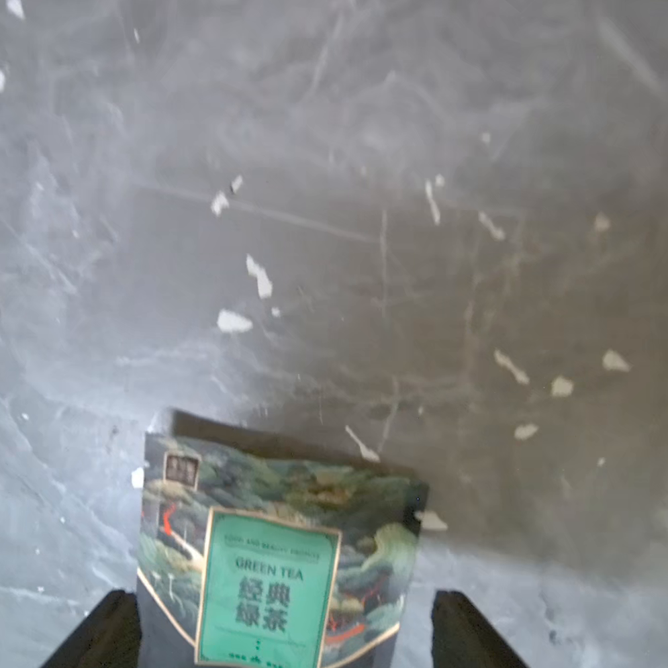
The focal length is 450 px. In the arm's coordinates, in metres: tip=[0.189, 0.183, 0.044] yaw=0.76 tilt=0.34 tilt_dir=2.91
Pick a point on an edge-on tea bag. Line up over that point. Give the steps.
Edge-on tea bag: pixel (274, 544)
Spot straight below the gripper: (302, 529)
Gap right in the image ≈ -0.008 m
Gap up in the image ≈ -0.004 m
Image right, in the arm's axes = (cos(yaw), sin(yaw)) = (cos(0.76), sin(0.76)) = (0.725, 0.689)
Image up, in the arm's axes = (-sin(yaw), cos(yaw)) = (-0.689, 0.725)
Move = gap right × image right + gap up × image up = -0.008 × (0.725, 0.689) + (-0.004) × (-0.689, 0.725) = (-0.003, -0.008) m
Goal = tip + move = (0.189, 0.183) + (-0.003, -0.008) = (0.186, 0.175) m
Length of the move = √((-0.003)² + (-0.008)²) = 0.009 m
Lined up before moving (within 0.02 m)? 0.009 < 0.02, so yes
